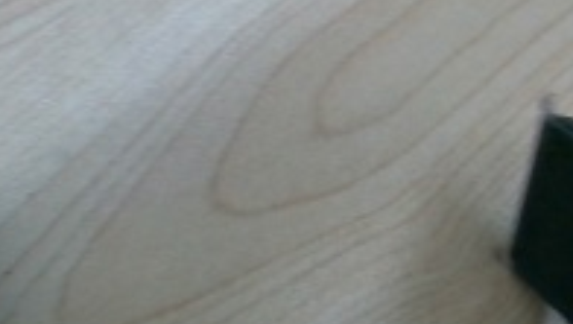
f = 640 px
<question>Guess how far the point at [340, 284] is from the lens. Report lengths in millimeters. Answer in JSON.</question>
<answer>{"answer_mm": 98}</answer>
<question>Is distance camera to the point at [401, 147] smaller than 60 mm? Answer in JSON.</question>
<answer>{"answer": false}</answer>
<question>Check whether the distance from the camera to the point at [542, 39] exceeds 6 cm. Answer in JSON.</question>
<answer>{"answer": true}</answer>
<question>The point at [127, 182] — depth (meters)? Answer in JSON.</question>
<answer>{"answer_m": 0.097}</answer>
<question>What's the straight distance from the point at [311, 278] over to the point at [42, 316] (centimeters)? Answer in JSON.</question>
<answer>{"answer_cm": 4.0}</answer>
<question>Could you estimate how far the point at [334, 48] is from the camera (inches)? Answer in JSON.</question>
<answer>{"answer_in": 4.5}</answer>
